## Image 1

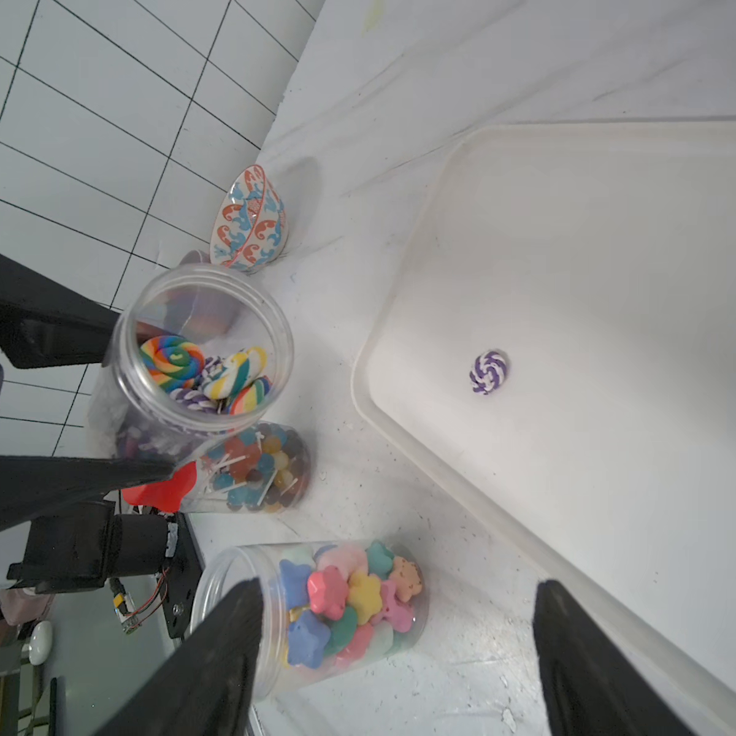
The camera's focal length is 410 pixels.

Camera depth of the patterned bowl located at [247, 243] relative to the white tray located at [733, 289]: farther.
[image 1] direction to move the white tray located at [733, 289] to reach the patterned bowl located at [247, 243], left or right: left
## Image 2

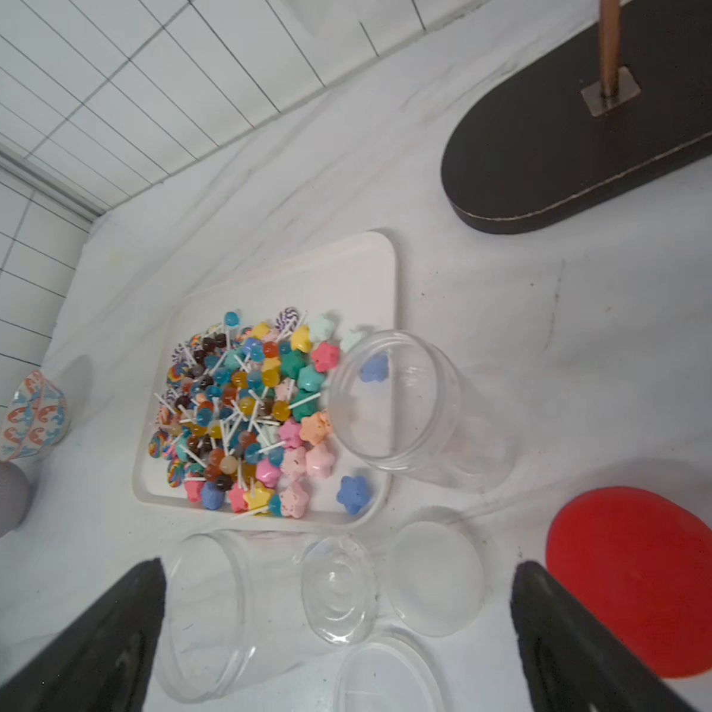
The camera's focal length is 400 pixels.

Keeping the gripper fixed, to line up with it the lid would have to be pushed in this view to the left.
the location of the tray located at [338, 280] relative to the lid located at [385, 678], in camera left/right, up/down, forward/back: 2.7 centimeters to the left, 23.9 centimeters up and 12.5 centimeters forward
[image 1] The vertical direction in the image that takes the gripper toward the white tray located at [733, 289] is up.
